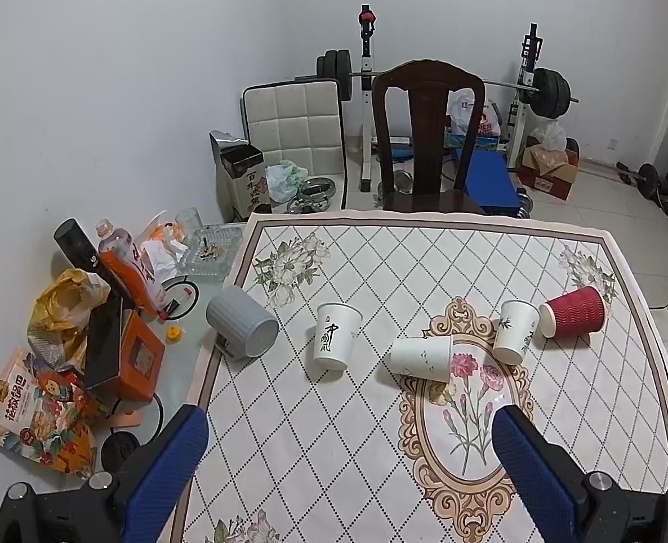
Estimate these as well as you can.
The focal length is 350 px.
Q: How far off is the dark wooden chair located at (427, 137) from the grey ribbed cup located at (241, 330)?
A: Roughly 41.1 inches.
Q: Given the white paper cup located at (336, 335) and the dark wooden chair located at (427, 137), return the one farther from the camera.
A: The dark wooden chair.
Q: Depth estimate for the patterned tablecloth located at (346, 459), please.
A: Roughly 16.9 inches.
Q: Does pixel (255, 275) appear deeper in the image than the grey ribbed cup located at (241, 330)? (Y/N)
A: Y.
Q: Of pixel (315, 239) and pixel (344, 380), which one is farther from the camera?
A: Pixel (315, 239).
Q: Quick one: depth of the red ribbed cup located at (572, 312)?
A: Roughly 18.7 inches.
